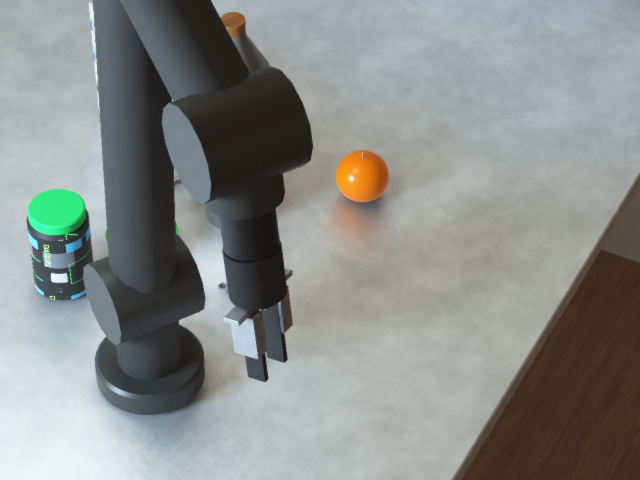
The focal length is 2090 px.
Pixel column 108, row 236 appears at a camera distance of 2.31 meters.
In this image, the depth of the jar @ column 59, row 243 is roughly 2.51 meters.
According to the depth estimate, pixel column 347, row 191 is 2.69 meters from the camera.
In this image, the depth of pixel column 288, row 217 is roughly 2.70 meters.
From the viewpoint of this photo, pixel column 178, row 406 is 2.46 meters away.
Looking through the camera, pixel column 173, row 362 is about 2.45 meters away.
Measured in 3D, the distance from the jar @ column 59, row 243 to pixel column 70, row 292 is 0.09 meters.
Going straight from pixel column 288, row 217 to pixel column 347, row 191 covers 0.08 meters.
